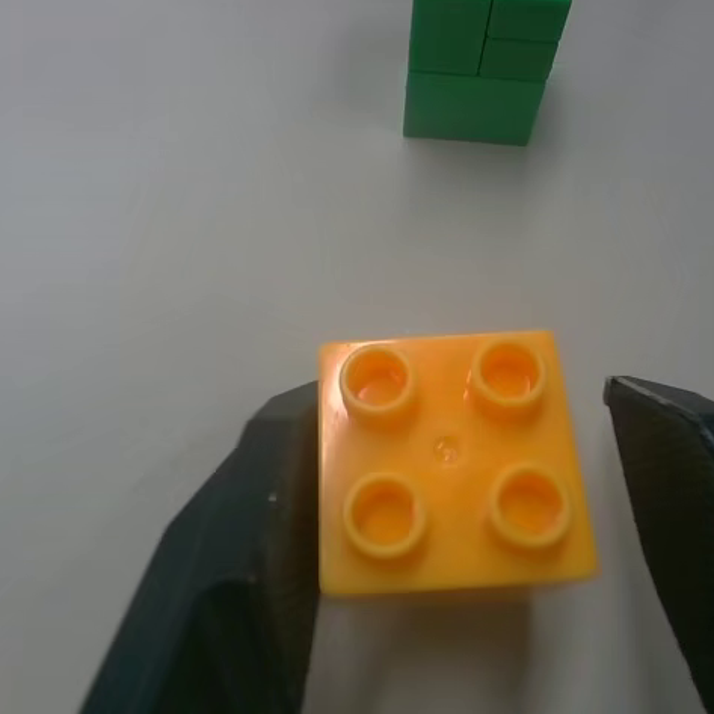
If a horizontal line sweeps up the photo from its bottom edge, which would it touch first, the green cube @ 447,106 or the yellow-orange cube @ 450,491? The yellow-orange cube
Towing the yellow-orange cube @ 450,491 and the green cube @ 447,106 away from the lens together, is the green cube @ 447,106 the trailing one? No
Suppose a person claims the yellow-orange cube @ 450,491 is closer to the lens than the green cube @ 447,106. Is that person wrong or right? Right
